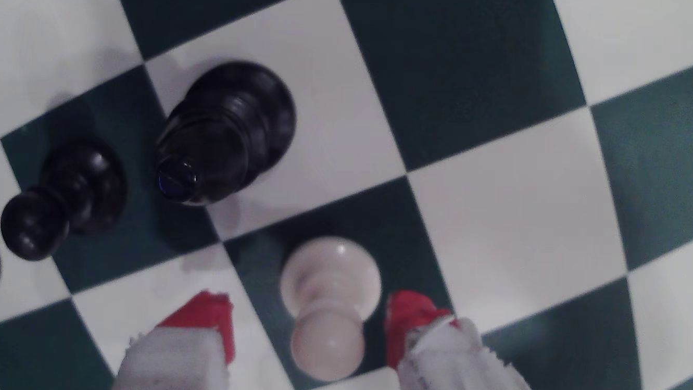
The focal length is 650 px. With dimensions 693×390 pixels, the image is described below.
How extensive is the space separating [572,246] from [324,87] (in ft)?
0.188

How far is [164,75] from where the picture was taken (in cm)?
11.1

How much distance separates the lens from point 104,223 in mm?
113

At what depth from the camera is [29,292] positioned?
123 millimetres

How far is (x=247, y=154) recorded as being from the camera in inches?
3.54

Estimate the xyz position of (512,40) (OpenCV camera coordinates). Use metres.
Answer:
(0.030, -0.027, 0.109)

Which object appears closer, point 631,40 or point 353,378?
point 631,40

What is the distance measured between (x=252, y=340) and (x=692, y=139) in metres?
0.099

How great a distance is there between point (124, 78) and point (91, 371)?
66 millimetres

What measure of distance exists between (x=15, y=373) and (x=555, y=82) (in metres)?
0.134

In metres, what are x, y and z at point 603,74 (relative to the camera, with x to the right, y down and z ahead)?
(0.048, -0.022, 0.110)

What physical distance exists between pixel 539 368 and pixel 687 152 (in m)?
0.056

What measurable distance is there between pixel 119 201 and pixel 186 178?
4.1cm

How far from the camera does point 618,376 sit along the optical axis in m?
0.130

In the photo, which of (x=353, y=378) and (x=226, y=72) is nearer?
(x=226, y=72)

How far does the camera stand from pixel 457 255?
0.395ft

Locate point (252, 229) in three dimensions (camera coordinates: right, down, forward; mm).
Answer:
(-17, 7, 119)

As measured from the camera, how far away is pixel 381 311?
124 millimetres

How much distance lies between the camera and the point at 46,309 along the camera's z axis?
4.90 inches

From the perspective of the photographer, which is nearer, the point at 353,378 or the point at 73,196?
the point at 73,196

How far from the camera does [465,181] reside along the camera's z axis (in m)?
0.116
